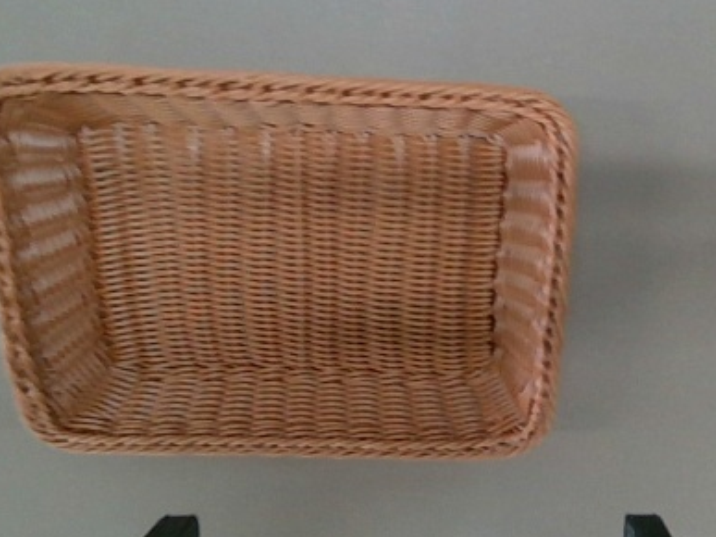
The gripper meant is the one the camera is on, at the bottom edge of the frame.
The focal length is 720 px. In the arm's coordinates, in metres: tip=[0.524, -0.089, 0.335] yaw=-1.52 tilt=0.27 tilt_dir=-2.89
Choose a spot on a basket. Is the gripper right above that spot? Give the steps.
Basket: pixel (557, 271)
Going straight down, the gripper lands at: (415, 186)
Error right in the picture ≈ 0.083 m
Error up in the picture ≈ -0.040 m
Picture right, in the arm's axes = (cos(yaw), sin(yaw)) = (cos(-1.52), sin(-1.52)) = (0.051, -0.999)
Picture up, in the arm's axes = (-sin(yaw), cos(yaw)) = (0.999, 0.051)
Move = error right × picture right + error up × picture up = 0.083 × (0.051, -0.999) + (-0.040) × (0.999, 0.051) = (-0.036, -0.085) m
New position = tip + move = (0.524, -0.089) + (-0.036, -0.085) = (0.488, -0.174) m
Length of the move = √((-0.036)² + (-0.085)²) = 0.092 m
Lined up (within 0.02 m)? 0.092 ≥ 0.02, so no
